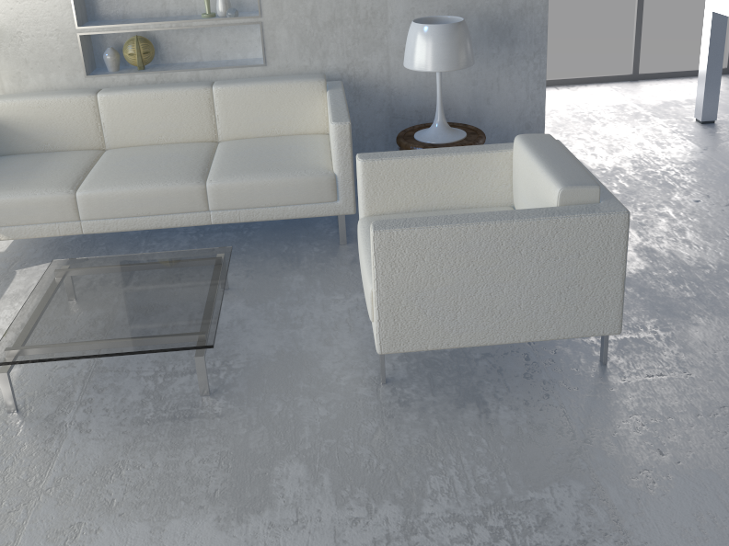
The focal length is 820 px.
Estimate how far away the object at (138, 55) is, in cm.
429.0
